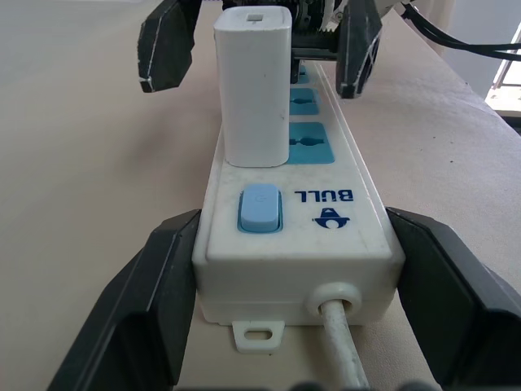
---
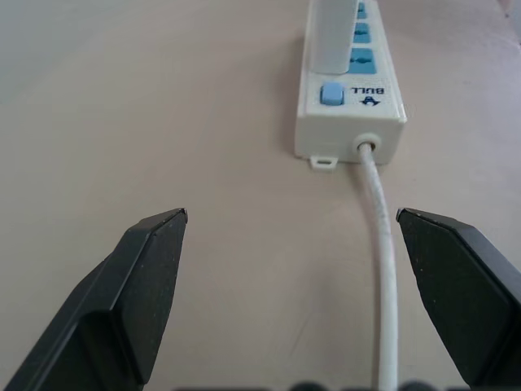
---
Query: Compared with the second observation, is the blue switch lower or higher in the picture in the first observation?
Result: lower
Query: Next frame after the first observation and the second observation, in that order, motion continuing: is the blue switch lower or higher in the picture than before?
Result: higher
